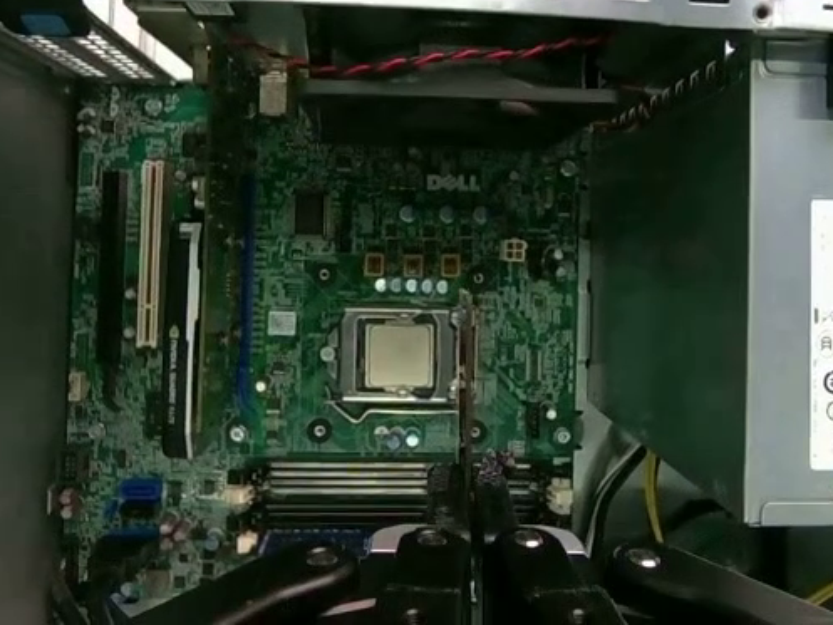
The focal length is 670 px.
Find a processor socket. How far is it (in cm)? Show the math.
Position in the image: (399, 352)
Opposite edges: (397, 309), (397, 402)
Apparent size = 402 - 309 = 93 px
Actual size ≈ 4.5 cm
Distance = focal length · actual size / apparent size = 670 · 4.5 / 93 = 32.4 cm
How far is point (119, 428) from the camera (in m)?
0.313
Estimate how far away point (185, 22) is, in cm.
22.3
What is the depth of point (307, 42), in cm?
18.9
